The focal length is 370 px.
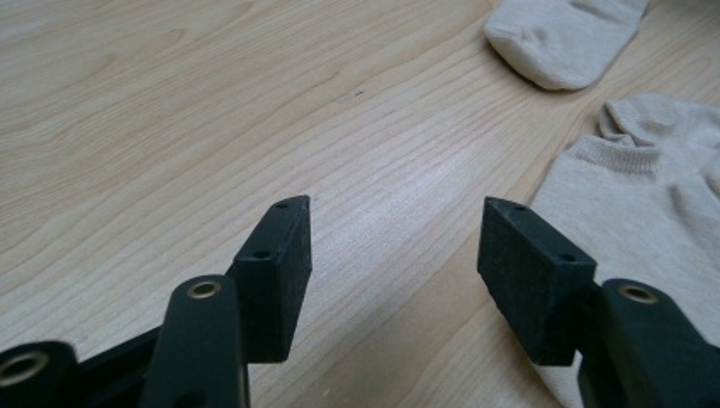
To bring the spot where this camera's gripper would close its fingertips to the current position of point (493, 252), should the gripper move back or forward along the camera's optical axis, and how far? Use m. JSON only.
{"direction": "back", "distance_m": 0.020}

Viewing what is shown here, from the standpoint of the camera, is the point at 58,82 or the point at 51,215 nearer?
the point at 51,215

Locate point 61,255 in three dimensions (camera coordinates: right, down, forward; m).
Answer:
(-0.116, 0.021, 0.142)

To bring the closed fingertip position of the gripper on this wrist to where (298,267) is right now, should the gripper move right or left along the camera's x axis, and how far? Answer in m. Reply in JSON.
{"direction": "left", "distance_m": 0.025}

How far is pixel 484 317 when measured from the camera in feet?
0.44

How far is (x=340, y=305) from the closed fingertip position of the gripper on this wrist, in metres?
0.04

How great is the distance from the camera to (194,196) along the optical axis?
15.9 centimetres

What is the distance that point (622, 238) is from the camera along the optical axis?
5.81 inches

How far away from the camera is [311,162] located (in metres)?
0.17

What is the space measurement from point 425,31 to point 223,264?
0.19m

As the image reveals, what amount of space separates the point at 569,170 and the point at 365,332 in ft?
0.39

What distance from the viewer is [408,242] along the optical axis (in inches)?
5.92

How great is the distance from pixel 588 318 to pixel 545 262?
12 mm

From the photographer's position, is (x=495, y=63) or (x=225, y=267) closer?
(x=225, y=267)

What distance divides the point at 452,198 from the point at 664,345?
113 mm

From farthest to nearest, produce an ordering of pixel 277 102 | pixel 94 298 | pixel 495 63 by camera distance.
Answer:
pixel 495 63, pixel 277 102, pixel 94 298

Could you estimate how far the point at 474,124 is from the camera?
0.19 m

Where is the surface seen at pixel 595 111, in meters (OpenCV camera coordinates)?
(0.127, -0.049, 0.196)

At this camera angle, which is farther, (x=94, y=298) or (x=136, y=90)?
(x=136, y=90)

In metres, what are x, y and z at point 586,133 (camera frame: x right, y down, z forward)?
(0.117, -0.036, 0.188)

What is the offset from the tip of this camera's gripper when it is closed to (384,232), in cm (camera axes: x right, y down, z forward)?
(0.0, 0.5, 4.0)

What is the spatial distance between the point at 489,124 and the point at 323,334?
0.431 feet

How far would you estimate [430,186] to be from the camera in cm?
16.6

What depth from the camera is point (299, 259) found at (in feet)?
0.29

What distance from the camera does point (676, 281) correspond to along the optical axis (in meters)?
0.14

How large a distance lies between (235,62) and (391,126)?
0.10m

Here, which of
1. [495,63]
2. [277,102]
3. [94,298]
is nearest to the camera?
[94,298]
